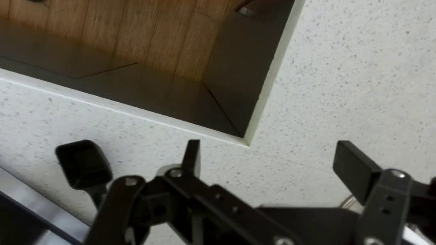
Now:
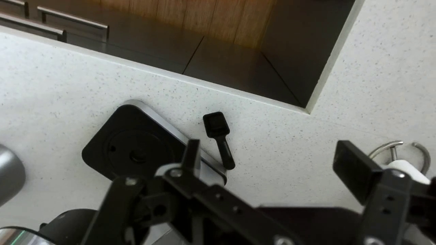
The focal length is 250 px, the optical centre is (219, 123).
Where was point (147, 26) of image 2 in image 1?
[59, 43]
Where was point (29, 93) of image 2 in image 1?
out of view
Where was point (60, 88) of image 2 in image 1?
out of view
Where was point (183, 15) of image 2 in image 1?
[115, 40]
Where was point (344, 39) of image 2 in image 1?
[292, 29]
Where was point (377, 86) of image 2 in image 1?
[342, 104]
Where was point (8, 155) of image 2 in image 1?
out of view
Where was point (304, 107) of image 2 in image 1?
[241, 136]
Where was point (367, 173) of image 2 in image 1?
on the gripper
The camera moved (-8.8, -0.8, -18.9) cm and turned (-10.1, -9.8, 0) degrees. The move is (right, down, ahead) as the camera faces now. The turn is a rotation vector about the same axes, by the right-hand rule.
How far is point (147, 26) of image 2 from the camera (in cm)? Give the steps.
In image 1: (59, 43)
Lens distortion: small
With the camera's turn undone = (59, 43) rotated by (10.1, 9.8, 0) degrees = (105, 1)
Parallax in x = 105 - 147 = -42 px
Pixels from centre = 105 - 219 = -114 px
Depth = (focal length × move right - pixels from centre × move ahead) / parallax = (250 × (-8.8) - (-114) × (-18.9)) / (-42) = (-2200 - 2154.6) / (-42) = -4354.6 / (-42) = 103.7 cm
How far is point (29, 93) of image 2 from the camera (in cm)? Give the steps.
In image 1: out of view, so can't triangulate
Depth ≈ 47.9 cm
